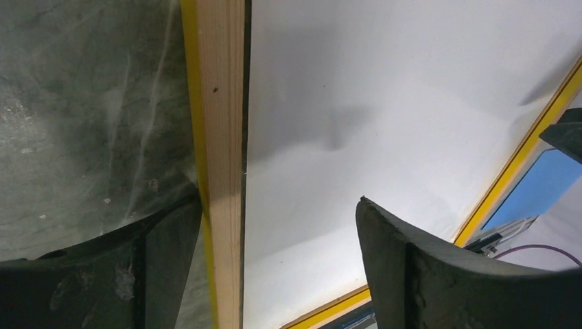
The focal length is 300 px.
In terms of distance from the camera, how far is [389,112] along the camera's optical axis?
18.2 cm

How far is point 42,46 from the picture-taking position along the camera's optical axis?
89 mm

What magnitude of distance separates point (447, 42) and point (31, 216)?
22.2 cm

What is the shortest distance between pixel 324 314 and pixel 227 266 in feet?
0.637

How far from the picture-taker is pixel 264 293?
0.238 metres

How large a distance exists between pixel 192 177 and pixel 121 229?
0.050m

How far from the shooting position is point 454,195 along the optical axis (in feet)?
1.008

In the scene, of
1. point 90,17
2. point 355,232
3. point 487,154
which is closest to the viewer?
point 90,17

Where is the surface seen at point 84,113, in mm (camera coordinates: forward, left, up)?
(105, 74, 19)

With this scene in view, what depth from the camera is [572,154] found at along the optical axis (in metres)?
0.223

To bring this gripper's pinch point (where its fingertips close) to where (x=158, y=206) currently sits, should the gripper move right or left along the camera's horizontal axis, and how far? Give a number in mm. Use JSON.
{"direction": "left", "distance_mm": 58}

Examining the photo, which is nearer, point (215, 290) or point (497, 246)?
point (215, 290)

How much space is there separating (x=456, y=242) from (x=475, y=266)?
0.383m

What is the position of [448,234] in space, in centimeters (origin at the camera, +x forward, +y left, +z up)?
(36.9, -19.8, -8.5)

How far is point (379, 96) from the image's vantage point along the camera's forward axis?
170 mm

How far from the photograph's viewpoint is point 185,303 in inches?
7.97

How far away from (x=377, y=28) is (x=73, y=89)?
5.08 inches

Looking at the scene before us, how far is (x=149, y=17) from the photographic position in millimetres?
98

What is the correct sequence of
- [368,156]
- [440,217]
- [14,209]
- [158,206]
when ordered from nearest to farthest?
[14,209] → [158,206] → [368,156] → [440,217]

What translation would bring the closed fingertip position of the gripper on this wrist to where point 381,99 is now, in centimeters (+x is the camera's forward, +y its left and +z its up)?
(2.2, -5.9, 5.6)

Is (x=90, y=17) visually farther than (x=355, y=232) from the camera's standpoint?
No

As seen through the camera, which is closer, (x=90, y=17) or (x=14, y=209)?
(x=90, y=17)

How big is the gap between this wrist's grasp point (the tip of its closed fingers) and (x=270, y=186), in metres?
0.021

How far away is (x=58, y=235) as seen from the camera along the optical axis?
12.7cm

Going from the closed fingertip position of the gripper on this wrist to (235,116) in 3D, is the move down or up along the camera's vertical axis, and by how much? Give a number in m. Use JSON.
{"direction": "up", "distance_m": 0.038}

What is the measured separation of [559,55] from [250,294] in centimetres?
31.6

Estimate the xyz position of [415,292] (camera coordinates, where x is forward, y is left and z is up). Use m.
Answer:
(0.078, -0.033, -0.033)
